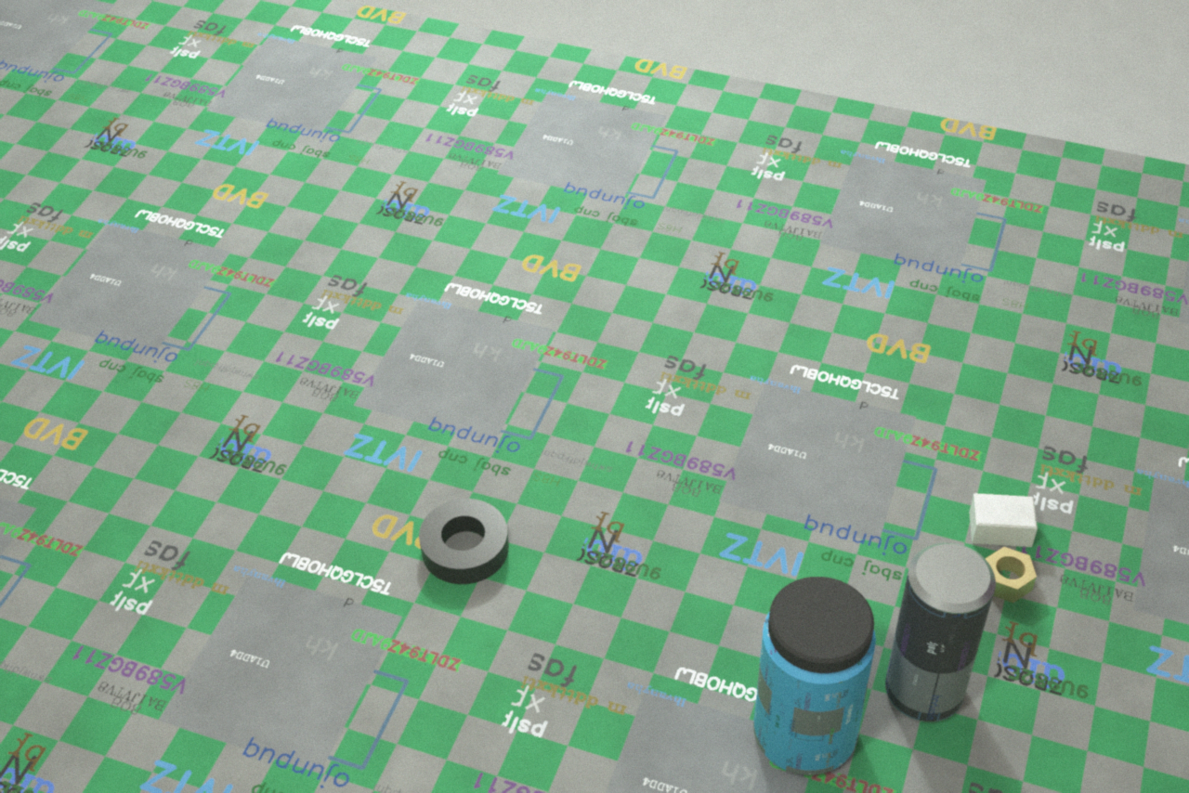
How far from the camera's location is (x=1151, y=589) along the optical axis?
1.118 metres

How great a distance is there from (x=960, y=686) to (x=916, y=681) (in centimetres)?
3.0

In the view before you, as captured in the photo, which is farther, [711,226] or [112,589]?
[711,226]

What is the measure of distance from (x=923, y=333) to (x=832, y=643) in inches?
17.00

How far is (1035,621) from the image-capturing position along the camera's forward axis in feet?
3.613

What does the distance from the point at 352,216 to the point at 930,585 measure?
0.674 m

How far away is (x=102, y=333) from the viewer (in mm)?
1315

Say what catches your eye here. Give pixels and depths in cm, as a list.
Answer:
- jar [813, 674]: 93.8 cm

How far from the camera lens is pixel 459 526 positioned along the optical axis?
116.0 cm

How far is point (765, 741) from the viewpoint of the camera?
1.016 metres

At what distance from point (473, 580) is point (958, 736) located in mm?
352

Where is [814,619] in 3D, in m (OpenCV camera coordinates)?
(0.132, 0.134, 0.945)

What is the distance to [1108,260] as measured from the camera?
134.9 cm

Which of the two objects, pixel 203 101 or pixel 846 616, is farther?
pixel 203 101

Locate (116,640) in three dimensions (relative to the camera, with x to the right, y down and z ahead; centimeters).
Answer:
(-33.6, 17.1, 110.7)

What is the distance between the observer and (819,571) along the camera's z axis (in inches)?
44.66

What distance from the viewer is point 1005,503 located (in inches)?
44.96

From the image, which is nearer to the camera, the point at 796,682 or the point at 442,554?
the point at 796,682
